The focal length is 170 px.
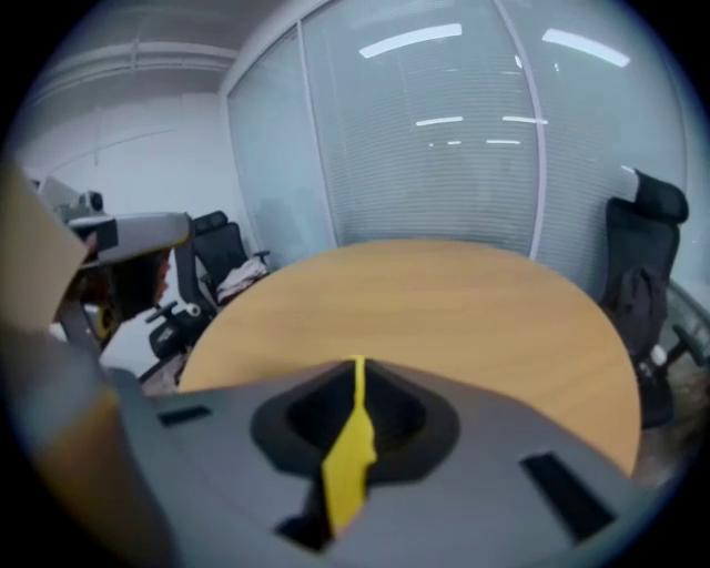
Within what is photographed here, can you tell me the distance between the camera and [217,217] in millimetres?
1292

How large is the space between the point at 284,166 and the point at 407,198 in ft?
2.987

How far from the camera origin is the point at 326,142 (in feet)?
2.570

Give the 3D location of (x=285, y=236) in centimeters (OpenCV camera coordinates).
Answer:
(-62.5, -37.3, 135.5)

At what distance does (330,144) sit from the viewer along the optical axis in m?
0.783

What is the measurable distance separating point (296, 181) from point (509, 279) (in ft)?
4.123

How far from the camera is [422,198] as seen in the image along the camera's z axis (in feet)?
2.306

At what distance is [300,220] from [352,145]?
0.648 m

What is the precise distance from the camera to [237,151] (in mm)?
1160

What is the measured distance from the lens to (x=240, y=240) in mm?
1463

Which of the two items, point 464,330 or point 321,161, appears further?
point 321,161

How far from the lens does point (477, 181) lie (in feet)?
1.796

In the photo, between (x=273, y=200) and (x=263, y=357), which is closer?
(x=263, y=357)

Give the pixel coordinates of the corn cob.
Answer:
(350, 449)

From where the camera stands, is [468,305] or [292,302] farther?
[292,302]

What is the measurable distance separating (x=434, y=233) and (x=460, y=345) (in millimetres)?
656

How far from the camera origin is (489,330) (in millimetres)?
228

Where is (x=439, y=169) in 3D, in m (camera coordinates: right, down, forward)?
(0.353, -0.479, 0.603)
